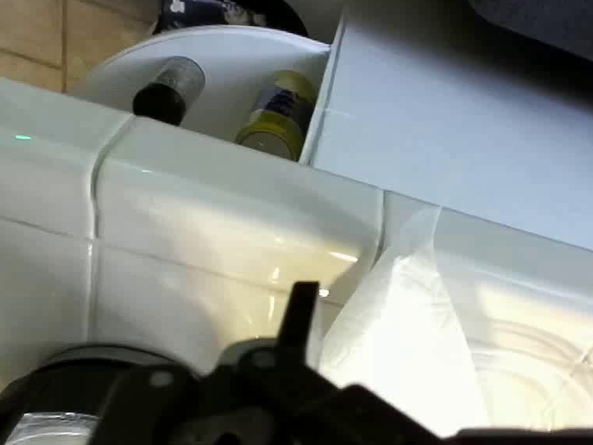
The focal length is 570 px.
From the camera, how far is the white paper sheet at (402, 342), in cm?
Looks like 30.0 centimetres.

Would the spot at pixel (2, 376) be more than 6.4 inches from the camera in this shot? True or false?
True

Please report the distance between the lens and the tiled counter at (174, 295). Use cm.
35.1 centimetres, roughly.

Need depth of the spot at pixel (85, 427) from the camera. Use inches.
13.0 inches, roughly.

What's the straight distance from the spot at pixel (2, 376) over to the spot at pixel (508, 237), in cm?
roughly 34.4 centimetres

